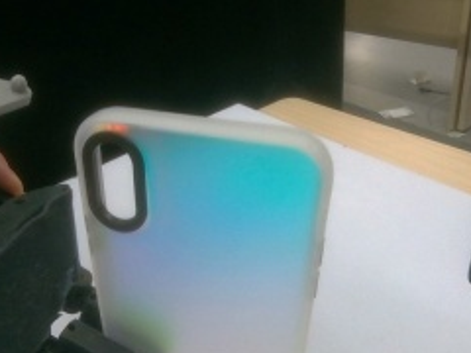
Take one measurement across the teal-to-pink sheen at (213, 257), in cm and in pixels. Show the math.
Physical size ≈ 7.4 cm
Edge pixels: (91, 257), (320, 257)
Size in the image = 320 - 91 = 229 px
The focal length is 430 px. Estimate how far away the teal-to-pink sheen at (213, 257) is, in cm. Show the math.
Depth = focal length · physical size / size in the image = 430 · 7.4 / 229 = 13.9 cm
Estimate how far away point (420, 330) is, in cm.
26.9
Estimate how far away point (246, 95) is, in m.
1.528
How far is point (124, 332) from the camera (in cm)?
15.3
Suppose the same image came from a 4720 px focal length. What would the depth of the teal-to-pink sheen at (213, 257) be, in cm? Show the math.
Depth = focal length · physical size / size in the image = 4720 · 7.4 / 229 = 152.5 cm
